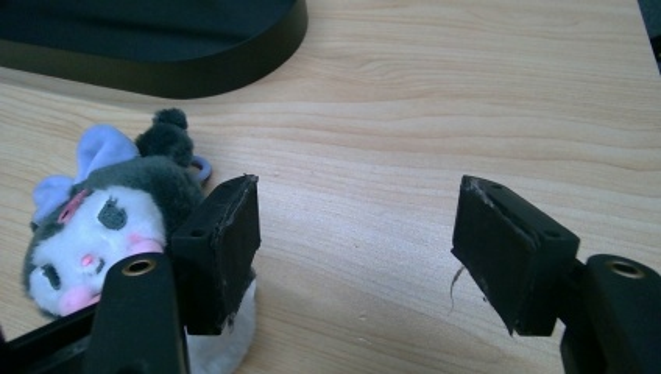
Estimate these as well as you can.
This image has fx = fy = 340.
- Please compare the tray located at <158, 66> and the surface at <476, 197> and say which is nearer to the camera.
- The surface at <476, 197>
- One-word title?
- Gripper
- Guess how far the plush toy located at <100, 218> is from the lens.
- 121 millimeters
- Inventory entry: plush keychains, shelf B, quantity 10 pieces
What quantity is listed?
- 10 pieces
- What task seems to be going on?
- The gripper may be about to pick up the plush toy, perhaps to put it in the tray.
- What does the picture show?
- An open black gripper is over a light wood-grain table, with a dark grey and white plush toy on the left and part of a black tray at the top left.
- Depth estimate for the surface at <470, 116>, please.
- 197 millimeters
